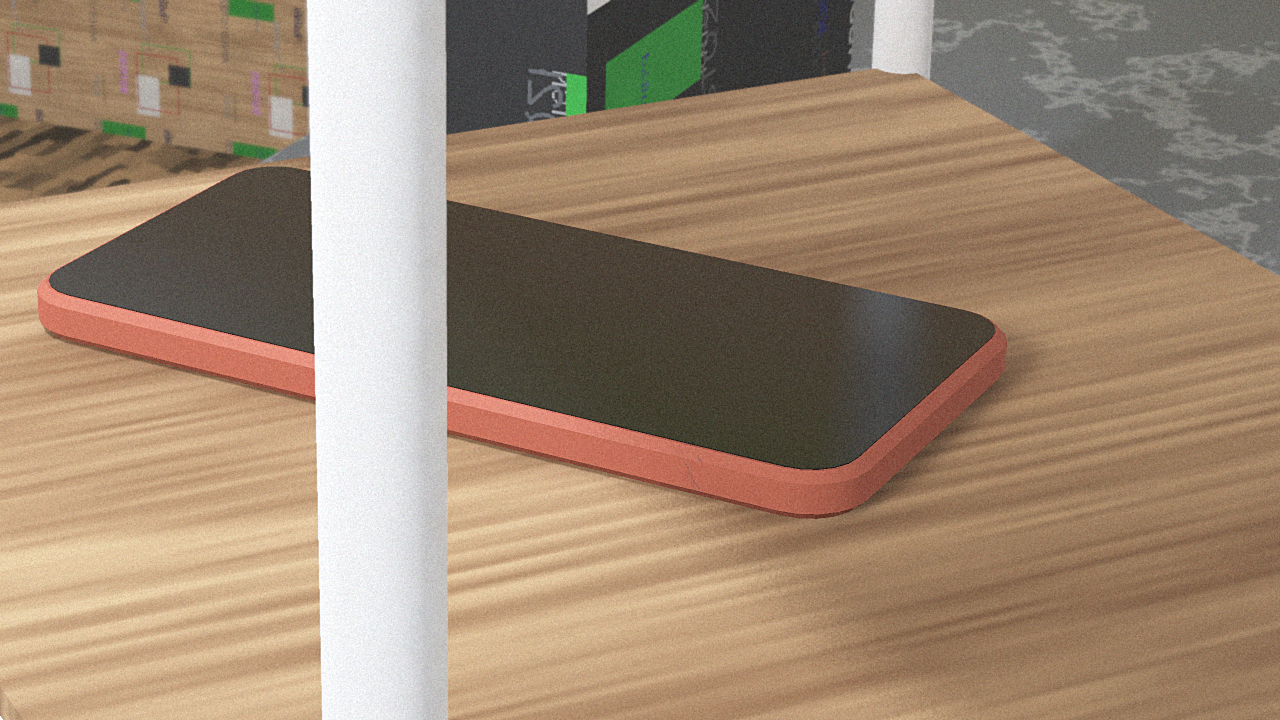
Looking at this photo, what's the depth of the phone @ (566, 344)? Tell me briefly.
Answer: The phone @ (566, 344) lies at roughly 55.4 centimeters from the camera.
What depth would a depth sensor at the camera report for the spot at pixel (855, 26)? Answer in a sentence.
Answer: The distance from the camera to the spot at pixel (855, 26) is 143.5 centimeters.
Find the real distance, not the image one, between the spot at pixel (709, 85) and the phone @ (566, 344). Answer in a sentence.
Answer: The actual distance between the spot at pixel (709, 85) and the phone @ (566, 344) is close to 36.6 centimeters.
What's the distance to the spot at pixel (709, 85) from the camera position? Tell me briefly.
Answer: The depth of the spot at pixel (709, 85) is 91.2 centimeters.
Give the depth of the spot at pixel (906, 262) relative to the camera. Answer in a sentence.
Answer: In this image, the depth of the spot at pixel (906, 262) is roughly 61.2 centimeters.
What's the distance to the spot at pixel (63, 515) from the camera position? Answer in a sentence.
Answer: The spot at pixel (63, 515) lies at roughly 51.2 centimeters from the camera.
Find the distance between the spot at pixel (63, 515) and the spot at pixel (855, 26). Answer in a sentence.
Answer: The direct distance between the spot at pixel (63, 515) and the spot at pixel (855, 26) works out to 95.4 centimeters.
In this picture, how far from the camera is the spot at pixel (332, 81)? Tell me briefly.
Answer: The spot at pixel (332, 81) sits 29.9 centimeters from the camera.
